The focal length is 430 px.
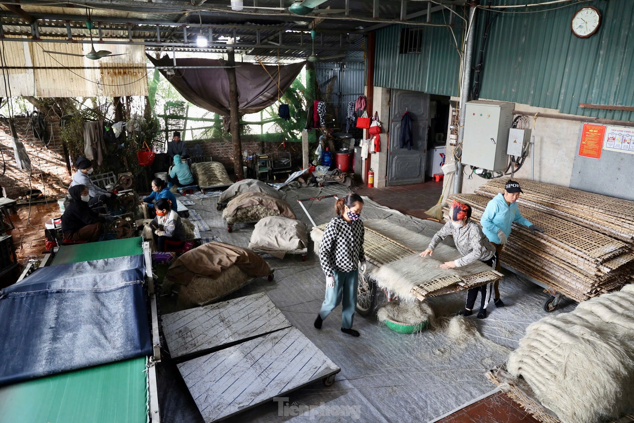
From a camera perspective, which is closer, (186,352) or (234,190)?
(186,352)

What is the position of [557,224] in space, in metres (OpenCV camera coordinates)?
(3.29, 0.18, 5.82)

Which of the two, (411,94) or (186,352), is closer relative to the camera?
(186,352)

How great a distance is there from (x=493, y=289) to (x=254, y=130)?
35.0 ft

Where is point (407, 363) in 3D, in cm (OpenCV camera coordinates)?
(100, 169, 472)

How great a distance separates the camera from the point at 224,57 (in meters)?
14.5

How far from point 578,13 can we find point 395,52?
4885 millimetres

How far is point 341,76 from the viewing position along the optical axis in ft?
52.6

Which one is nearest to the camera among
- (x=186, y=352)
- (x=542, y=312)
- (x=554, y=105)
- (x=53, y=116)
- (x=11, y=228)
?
(x=186, y=352)

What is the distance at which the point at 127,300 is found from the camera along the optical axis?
406 centimetres

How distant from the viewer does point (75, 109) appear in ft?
36.7

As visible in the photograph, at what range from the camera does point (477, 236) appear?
500 centimetres

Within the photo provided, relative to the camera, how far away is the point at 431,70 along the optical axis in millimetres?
9289

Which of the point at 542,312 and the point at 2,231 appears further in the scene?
the point at 2,231

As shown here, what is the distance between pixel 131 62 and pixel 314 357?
29.9ft

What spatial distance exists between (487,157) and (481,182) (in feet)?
3.52

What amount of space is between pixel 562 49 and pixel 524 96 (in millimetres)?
887

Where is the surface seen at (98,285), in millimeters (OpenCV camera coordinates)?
(-2132, 722, 4156)

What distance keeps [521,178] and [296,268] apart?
4.27 m

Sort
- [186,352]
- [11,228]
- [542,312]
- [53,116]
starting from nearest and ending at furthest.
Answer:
[186,352], [542,312], [11,228], [53,116]

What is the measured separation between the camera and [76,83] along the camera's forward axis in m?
10.0

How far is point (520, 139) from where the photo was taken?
7102 millimetres

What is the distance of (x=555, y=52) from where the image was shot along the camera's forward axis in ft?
21.6
